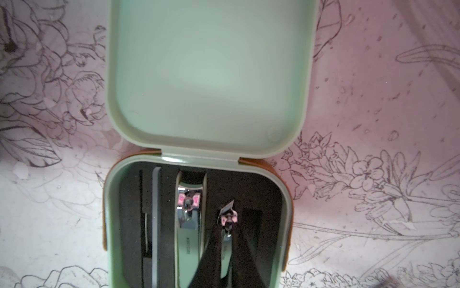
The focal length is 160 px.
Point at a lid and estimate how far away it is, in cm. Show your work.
Location: (209, 63)
Opposite edges: (108, 76), (309, 79)
Apparent size = sqrt((309 - 108)^2 + (79 - 76)^2) = 201 px
Real size ≈ 11.9 cm
Distance from the camera = focal length * real size / apparent size = 160 * 11.9 / 201 = 9.5 cm
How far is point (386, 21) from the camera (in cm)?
9.1
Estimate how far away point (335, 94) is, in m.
0.10
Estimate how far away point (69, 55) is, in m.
0.10
